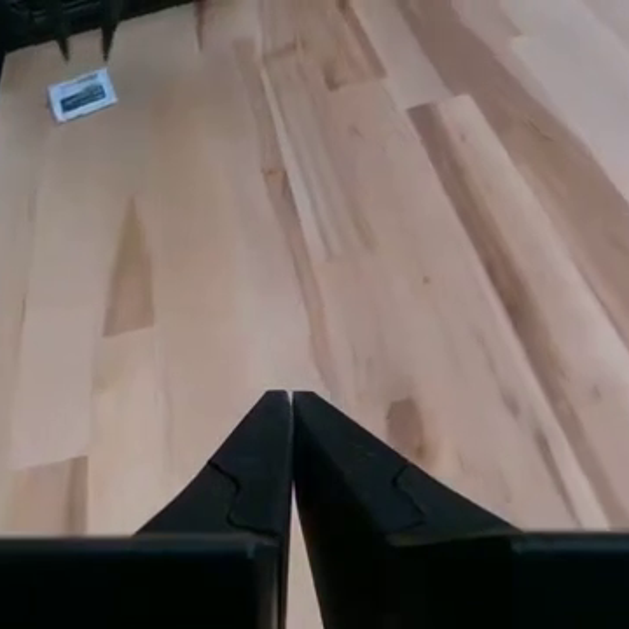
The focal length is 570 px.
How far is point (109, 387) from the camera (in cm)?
30.2
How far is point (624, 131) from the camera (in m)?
0.331
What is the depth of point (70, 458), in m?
0.283
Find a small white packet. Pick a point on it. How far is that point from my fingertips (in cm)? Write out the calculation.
Where the fingertips would meet: at (296, 412), depth ≈ 10.9 cm
Small white packet: at (82, 95), depth ≈ 46.1 cm
Forward = object depth - fingertip depth = 46.1 - 10.9 = 35.2 cm
Right of the fingertips ≈ -14.0 cm
Down from the fingertips ≈ -19.8 cm
Distance = √(forward² + right² + down²) = √(35.2² + (-14.0)² + (-19.8)²) = 42.7 cm
